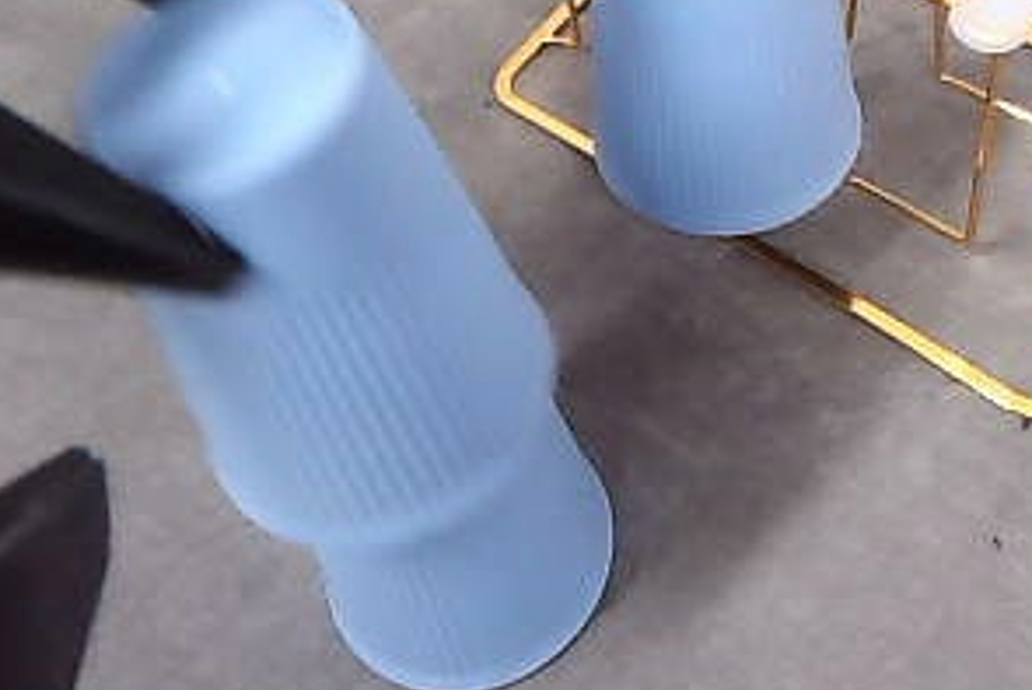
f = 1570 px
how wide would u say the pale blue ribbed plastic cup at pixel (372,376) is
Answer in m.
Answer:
Around 0.072 m.
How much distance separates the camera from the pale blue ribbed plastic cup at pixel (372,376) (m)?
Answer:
Around 0.327 m.
